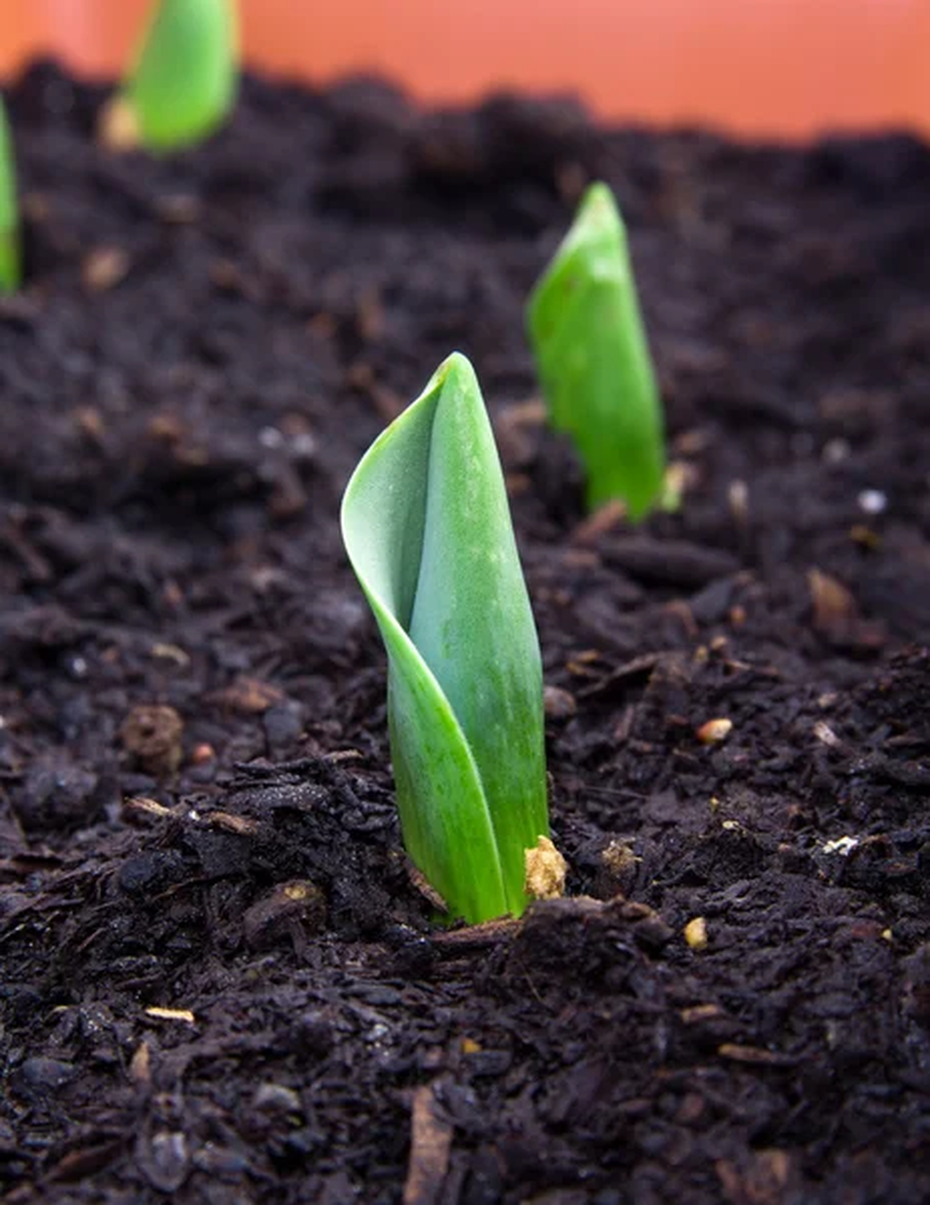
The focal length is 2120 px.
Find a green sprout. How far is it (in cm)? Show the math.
Pixel: (454, 647)
Edges: (438, 370), (487, 916)
Size in the image = sqrt((487 - 438)**2 + (916 - 370)**2) = 548 px
Actual size ~ 6.2 cm
Depth = focal length * actual size / size in the image = 2120 * 6.2 / 548 = 24.0 cm
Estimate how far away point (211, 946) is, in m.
0.246
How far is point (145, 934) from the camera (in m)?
0.248
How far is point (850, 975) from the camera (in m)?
0.227
